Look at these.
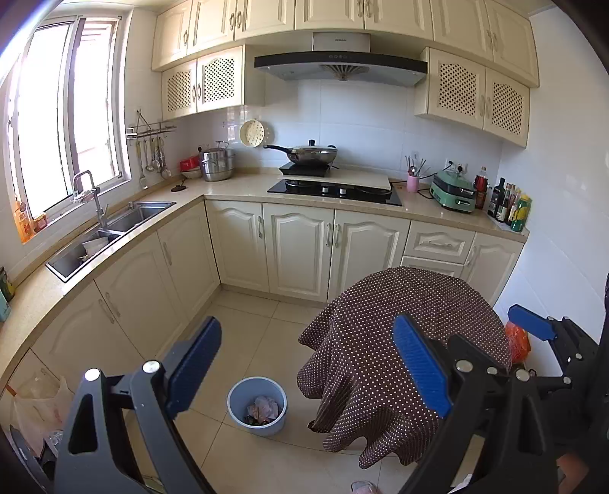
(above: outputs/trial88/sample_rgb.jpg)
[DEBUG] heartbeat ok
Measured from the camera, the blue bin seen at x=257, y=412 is 86.5 cm away.
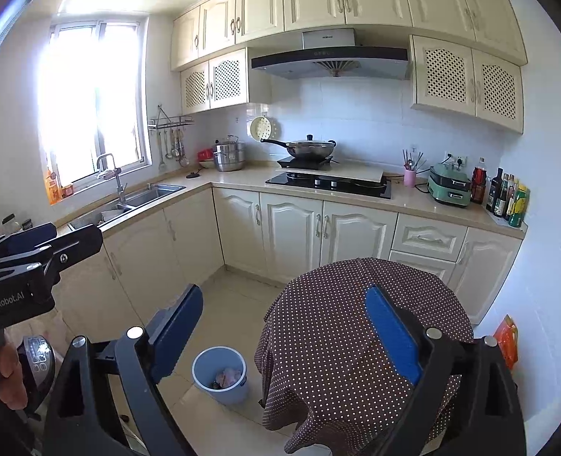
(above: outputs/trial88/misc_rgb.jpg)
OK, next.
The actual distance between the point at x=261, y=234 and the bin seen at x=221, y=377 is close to 90.3 cm.
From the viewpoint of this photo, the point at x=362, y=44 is 97.8 cm away.
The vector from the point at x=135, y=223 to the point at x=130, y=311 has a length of 51.4 cm.
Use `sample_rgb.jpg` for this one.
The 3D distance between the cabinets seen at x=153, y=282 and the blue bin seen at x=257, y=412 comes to 79.0 cm.
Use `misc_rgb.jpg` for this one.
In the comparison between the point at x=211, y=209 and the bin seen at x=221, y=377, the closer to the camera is the bin seen at x=221, y=377.
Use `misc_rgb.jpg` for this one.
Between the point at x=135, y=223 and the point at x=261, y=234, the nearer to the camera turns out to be the point at x=135, y=223.
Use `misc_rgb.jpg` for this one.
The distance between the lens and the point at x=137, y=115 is 136.7 cm.
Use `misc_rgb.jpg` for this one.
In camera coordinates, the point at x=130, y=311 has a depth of 101.2 cm.
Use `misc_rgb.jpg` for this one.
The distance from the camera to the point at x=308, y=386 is 35.8 cm.
